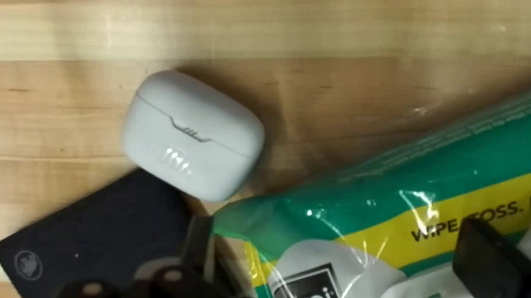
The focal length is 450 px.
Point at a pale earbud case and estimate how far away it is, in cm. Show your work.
Location: (193, 133)
Endpoints: (131, 103), (251, 168)
Span in pixels = √((251 - 131)² + (168 - 103)²) = 136 px
Physical span ≈ 6.0 cm
Distance from the camera = focal length × physical span / span in pixels = 450 × 6.0 / 136 = 19.9 cm
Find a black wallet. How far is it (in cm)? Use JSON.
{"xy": [121, 228], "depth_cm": 23.3}
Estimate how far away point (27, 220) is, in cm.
26.1
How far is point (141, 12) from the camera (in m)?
0.213
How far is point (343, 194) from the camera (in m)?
0.173
